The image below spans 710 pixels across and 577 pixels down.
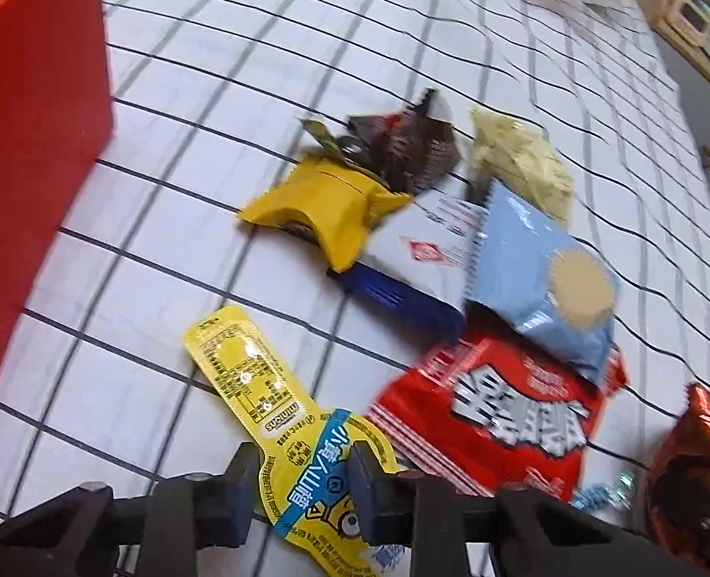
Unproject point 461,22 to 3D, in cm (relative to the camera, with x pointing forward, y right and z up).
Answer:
(32.2, 8.6, 20.6)

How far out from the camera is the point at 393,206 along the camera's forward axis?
8.14 inches

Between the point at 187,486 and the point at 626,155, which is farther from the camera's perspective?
the point at 626,155

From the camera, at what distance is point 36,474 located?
13.3cm

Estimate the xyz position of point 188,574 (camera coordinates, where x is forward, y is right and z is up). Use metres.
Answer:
(0.060, -0.025, -0.043)

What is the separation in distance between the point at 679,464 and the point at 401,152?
0.19 meters

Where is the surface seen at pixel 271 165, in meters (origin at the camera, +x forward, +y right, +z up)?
(0.217, -0.038, 0.058)

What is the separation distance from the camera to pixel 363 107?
25.2cm

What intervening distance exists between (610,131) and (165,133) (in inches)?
13.28

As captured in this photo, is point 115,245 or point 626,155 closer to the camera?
point 115,245

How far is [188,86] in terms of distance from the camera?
222 mm

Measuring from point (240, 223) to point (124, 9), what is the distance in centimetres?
17.5

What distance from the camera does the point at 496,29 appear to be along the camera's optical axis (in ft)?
1.14

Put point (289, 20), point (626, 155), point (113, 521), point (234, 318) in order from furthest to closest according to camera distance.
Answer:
point (626, 155) > point (289, 20) > point (234, 318) > point (113, 521)

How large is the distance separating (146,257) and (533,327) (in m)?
0.15

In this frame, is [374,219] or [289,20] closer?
[374,219]

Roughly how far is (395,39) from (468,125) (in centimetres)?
7.9

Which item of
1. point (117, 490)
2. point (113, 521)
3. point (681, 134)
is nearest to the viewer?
point (113, 521)

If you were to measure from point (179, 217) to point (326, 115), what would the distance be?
0.10m

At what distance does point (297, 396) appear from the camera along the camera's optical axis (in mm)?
170

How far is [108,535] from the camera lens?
0.08m

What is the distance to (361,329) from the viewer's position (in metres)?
0.20

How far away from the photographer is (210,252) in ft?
0.62
